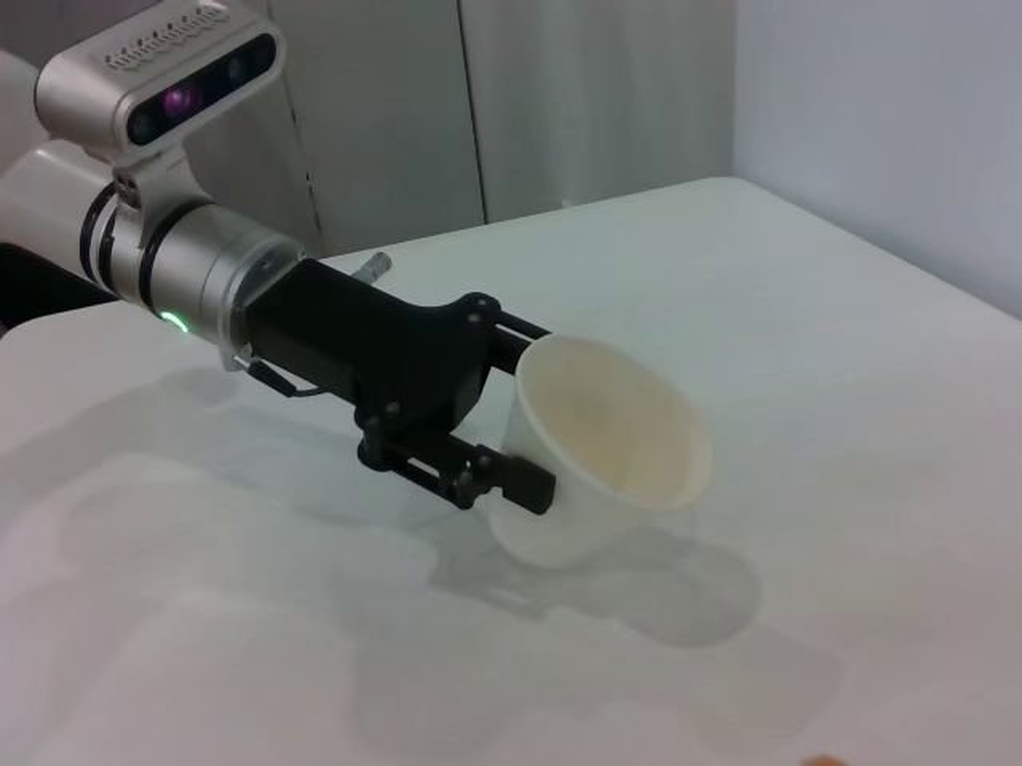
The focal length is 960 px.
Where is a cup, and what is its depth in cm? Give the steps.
Pixel: (623, 439)
Edge pixels: (503, 439), (708, 483)
Span in the image = √((708 − 503)² + (483 − 439)²) = 210 px
Actual span ≈ 7.9 cm
Distance from the camera = focal length × actual span ÷ span in the image = 960 × 7.9 ÷ 210 = 36.1 cm
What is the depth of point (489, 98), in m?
1.44
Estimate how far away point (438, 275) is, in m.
0.70
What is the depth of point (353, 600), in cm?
41.4
